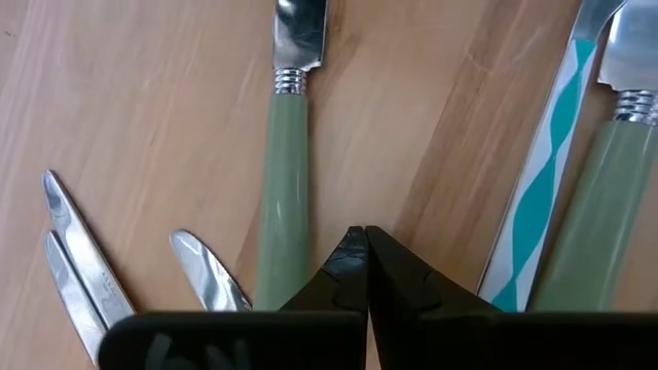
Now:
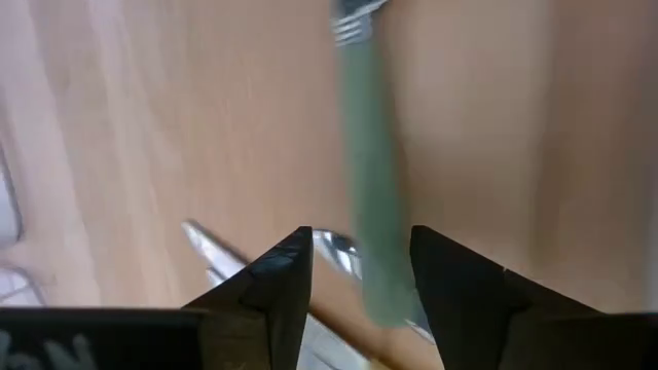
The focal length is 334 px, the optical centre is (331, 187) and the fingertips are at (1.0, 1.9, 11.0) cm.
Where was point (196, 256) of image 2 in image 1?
[43, 211]
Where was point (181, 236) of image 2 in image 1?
[34, 182]
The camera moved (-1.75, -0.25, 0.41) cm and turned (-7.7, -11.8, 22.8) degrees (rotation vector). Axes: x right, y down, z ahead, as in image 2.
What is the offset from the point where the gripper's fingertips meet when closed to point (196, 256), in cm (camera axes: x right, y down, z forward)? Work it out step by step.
Same point in image 1: (43, 211)
Lens distortion: small, but there's too little parallax to triangulate reliably
Depth ≈ 16.3 cm
Right of the camera = (x - centre x) × depth / focal length = (196 - 331) × 16.3 / 334 = -6.6 cm
Down from the camera = (y - centre y) × depth / focal length = (256 - 187) × 16.3 / 334 = 3.4 cm
Offset = (right, down, depth) - fingertips = (-6.6, 3.4, 16.3) - (1.0, 1.9, 11.0) = (-7.6, 1.5, 5.3) cm
If I closed now, would that point be between the fingertips? no
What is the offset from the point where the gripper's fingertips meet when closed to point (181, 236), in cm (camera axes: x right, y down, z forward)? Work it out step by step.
Same point in image 1: (34, 182)
Lens distortion: small
Without the rotation = (34, 182) rotated by (7.7, 11.8, -22.8) degrees = (149, 229)
Parallax in x = 149 - 181 = -32 px
Pixels from centre = 149 - 331 = -182 px
Depth = (focal length × move right - pixels from centre × move ahead) / parallax = (334 × (-1.75) - (-182) × 0.41) / (-32) = (-584.5 - (-74.62)) / (-32) = -509.88 / (-32) = 15.9 cm
Right of the camera = (x - centre x) × depth / focal length = (181 - 331) × 15.9 / 334 = -7.1 cm
Down from the camera = (y - centre y) × depth / focal length = (236 - 187) × 15.9 / 334 = 2.3 cm
Offset = (right, down, depth) - fingertips = (-7.1, 2.3, 15.9) - (1.0, 1.9, 11.0) = (-8.1, 0.4, 4.9) cm
If I closed now, would that point be between the fingertips? no
